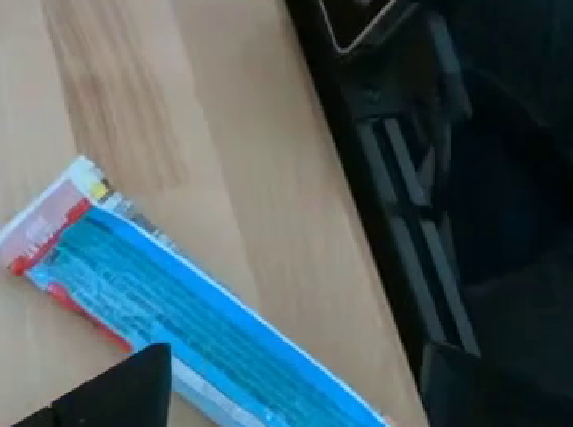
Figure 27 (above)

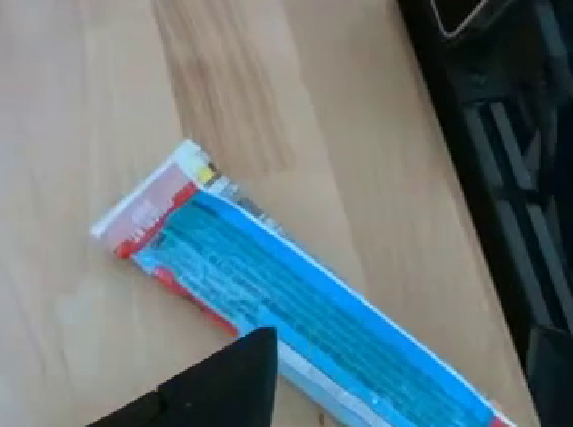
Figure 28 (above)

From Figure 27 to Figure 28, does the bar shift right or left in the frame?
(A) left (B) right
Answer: B
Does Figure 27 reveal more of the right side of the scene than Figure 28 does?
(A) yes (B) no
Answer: A
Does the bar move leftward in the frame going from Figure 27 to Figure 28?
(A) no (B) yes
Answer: A
